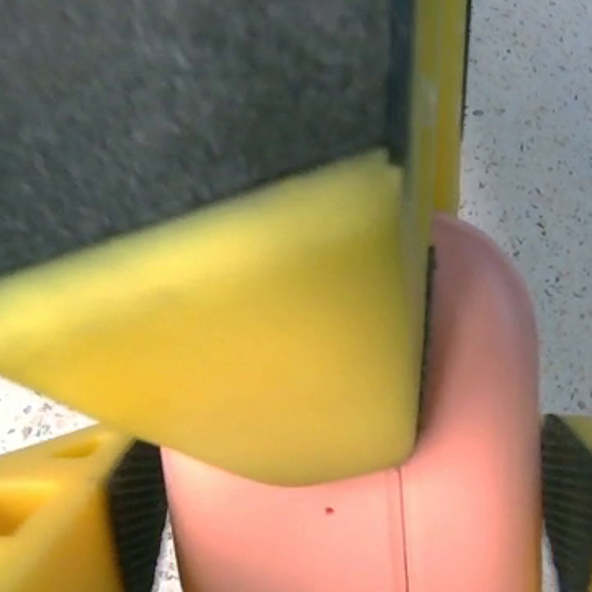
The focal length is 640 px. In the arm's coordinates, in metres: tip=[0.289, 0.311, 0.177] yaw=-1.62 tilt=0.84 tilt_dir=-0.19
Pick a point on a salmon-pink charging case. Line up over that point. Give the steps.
Salmon-pink charging case: pixel (445, 524)
Spot straight below the gripper: (353, 448)
Offset right in the picture ≈ 0.008 m
Offset up in the picture ≈ -0.009 m
Picture right, in the arm's axes = (cos(yaw), sin(yaw)) = (cos(-1.62), sin(-1.62)) = (-0.049, -0.999)
Picture up, in the arm's axes = (-sin(yaw), cos(yaw)) = (0.999, -0.049)
Move = offset right × picture right + offset up × picture up = 0.008 × (-0.049, -0.999) + (-0.009) × (0.999, -0.049) = (-0.009, -0.008) m
Target = tip + move = (0.289, 0.311) + (-0.009, -0.008) = (0.280, 0.303) m
Distance to move = √((-0.009)² + (-0.008)²) = 0.012 m
Lined up before the move (within 0.02 m)? 0.012 < 0.02, so yes
